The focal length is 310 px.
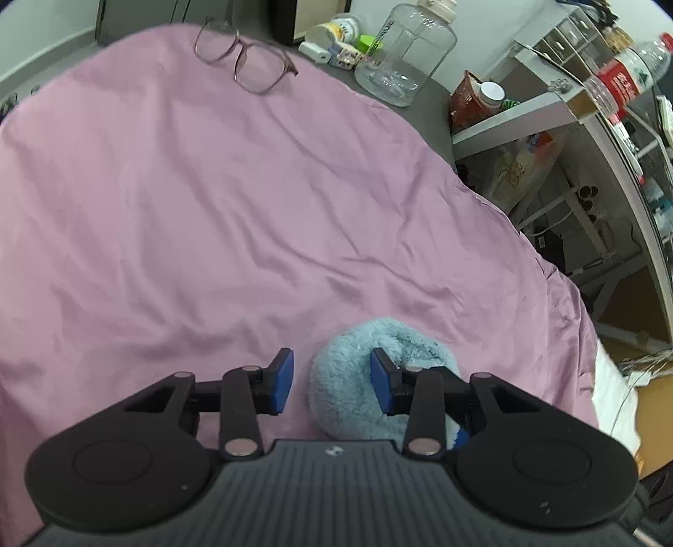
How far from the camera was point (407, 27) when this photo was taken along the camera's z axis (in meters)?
0.362

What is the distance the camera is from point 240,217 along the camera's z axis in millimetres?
208

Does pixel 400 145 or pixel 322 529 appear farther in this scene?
pixel 400 145

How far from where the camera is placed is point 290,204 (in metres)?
0.231

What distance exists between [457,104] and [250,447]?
27.62 inches

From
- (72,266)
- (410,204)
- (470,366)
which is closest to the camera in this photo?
(72,266)

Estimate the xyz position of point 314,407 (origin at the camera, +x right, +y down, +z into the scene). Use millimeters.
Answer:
(-11, 70, 163)

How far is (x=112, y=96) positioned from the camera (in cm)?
18.4

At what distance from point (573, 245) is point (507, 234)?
2.474ft

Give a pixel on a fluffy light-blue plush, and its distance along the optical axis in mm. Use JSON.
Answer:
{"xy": [358, 379], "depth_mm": 148}

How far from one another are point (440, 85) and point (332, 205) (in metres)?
0.678

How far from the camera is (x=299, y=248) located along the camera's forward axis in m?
0.220

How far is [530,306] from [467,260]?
0.116 meters

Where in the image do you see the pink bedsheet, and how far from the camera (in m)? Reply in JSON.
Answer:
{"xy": [210, 211], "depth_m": 0.199}

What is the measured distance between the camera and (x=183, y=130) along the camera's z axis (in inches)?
8.12

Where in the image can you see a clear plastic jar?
[404,55]

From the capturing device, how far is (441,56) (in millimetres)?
391

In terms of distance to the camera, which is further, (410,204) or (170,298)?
(410,204)

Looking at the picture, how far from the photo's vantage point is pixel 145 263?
0.542 feet

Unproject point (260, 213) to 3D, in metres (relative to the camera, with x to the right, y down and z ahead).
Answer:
(-0.052, -0.047, 0.216)
